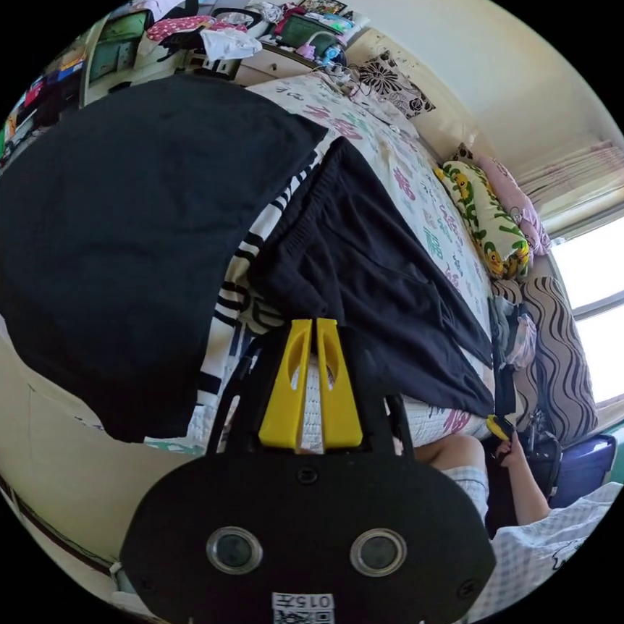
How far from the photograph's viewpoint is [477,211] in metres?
1.118

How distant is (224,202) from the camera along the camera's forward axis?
0.165 meters

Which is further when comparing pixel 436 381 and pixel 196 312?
pixel 436 381

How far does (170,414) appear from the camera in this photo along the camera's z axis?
0.385ft

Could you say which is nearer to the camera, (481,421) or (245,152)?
(245,152)

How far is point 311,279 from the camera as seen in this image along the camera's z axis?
274 mm

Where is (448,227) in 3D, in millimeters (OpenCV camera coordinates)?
(659, -411, 804)

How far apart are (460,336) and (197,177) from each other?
2.231 ft

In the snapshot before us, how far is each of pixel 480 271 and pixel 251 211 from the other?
1.450m

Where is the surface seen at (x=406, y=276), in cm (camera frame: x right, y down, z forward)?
(18.2, -7.0, 36.5)

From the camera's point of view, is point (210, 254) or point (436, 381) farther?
point (436, 381)

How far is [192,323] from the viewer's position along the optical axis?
5.38 inches

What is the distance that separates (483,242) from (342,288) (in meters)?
1.555

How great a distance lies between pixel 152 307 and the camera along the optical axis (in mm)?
114

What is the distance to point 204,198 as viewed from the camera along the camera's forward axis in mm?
148

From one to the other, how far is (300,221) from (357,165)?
0.622ft

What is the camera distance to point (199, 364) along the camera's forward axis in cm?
14.0

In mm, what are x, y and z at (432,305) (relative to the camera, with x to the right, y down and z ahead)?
(255, -15, 386)

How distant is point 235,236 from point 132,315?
122mm

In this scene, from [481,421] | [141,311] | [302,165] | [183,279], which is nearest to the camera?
[141,311]

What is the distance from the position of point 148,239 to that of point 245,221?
0.105 m

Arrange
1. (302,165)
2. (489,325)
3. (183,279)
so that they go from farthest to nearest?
(489,325) → (302,165) → (183,279)

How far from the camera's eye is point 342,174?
327 mm
